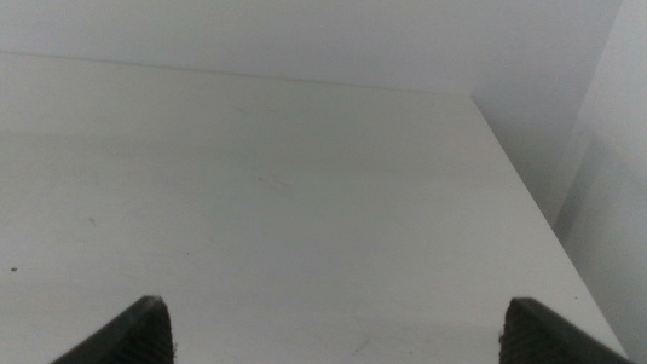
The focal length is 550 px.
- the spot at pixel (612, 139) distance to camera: 624 mm
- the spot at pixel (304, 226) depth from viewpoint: 417 mm
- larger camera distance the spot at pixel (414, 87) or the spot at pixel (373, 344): the spot at pixel (414, 87)
